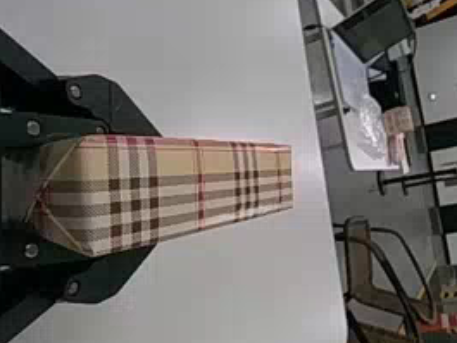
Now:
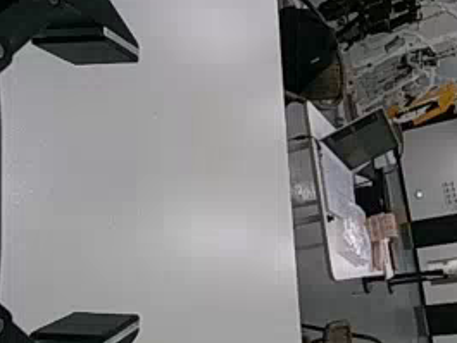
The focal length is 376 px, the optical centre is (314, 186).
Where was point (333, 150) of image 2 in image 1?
[345, 40]
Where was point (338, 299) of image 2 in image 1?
[356, 201]
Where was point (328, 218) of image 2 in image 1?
[344, 110]
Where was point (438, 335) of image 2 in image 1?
[452, 232]
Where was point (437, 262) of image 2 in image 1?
[451, 164]
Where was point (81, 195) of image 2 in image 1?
[115, 44]
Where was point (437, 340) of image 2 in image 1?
[450, 237]
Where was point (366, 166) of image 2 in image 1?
[379, 58]
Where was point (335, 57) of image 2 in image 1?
out of view
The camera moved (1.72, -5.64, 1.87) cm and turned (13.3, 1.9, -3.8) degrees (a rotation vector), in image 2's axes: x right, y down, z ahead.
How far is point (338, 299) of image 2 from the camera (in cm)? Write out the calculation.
In image 1: (356, 201)
Lens distortion: small
Without the rotation = (356, 201) rotated by (-13.3, -1.9, 3.8) degrees = (341, 293)
Parallax in y = 293 - 299 = -6 px, too small to triangulate
Depth by eye ≈ 354.8 cm
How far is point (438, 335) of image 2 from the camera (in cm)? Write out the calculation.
In image 1: (452, 232)
Lens distortion: small
Without the rotation = (452, 232) rotated by (-13.3, -1.9, 3.8) degrees = (439, 333)
Parallax in y = 333 - 335 = -2 px, too small to triangulate
Depth by eye ≈ 884.2 cm
